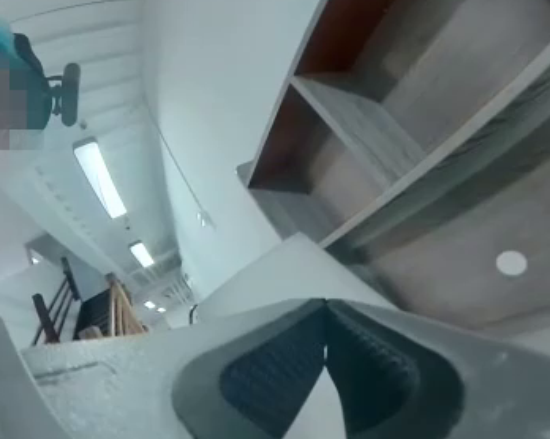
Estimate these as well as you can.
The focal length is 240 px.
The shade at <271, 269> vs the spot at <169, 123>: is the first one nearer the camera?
Yes
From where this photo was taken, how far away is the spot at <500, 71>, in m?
0.176 meters
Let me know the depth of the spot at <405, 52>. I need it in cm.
26.3 centimeters
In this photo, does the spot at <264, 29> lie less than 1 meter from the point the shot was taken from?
Yes
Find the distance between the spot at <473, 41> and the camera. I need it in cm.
18.3 centimeters
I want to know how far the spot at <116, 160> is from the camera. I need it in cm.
229.1 centimeters
